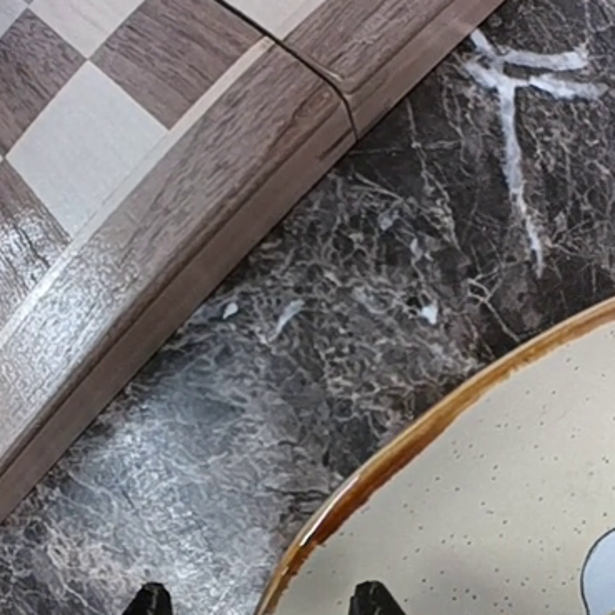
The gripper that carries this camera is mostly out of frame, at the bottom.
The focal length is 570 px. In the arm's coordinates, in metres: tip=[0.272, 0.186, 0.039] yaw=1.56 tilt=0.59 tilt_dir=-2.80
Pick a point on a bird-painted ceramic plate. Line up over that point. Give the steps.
Bird-painted ceramic plate: at (584, 527)
Where the gripper would land: (266, 602)
Gap right in the picture ≈ 0.062 m
Gap up in the picture ≈ 0.010 m
Picture right, in the arm's axes = (cos(yaw), sin(yaw)) = (cos(1.56), sin(1.56)) = (0.011, 1.000)
Picture up, in the arm's axes = (-sin(yaw), cos(yaw)) = (-1.000, 0.011)
Move = gap right · picture right + gap up · picture up = 0.062 · (0.011, 1.000) + 0.010 · (-1.000, 0.011) = (-0.009, 0.062) m
Target = tip + move = (0.272, 0.186) + (-0.009, 0.062) = (0.263, 0.248) m
Distance to move = √((-0.009)² + 0.062²) = 0.063 m
Lined up before moving (within 0.02 m)? 0.063 ≥ 0.02, so no
